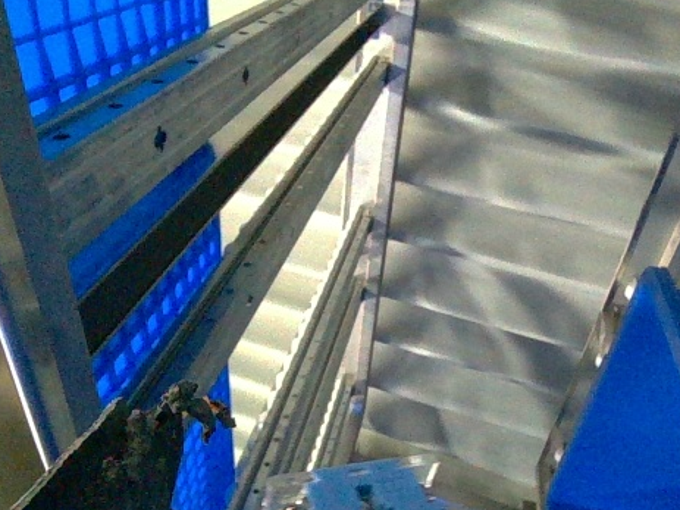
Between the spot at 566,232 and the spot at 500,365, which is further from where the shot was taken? The spot at 500,365
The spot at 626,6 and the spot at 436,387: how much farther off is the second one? 17.8 in
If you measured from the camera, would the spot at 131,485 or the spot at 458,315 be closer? The spot at 131,485
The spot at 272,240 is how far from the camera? 19.3 in
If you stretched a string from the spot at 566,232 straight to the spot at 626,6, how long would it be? 14.7 in
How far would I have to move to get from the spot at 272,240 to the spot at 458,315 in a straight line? 30.0 in
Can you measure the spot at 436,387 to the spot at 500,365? 6.2 in
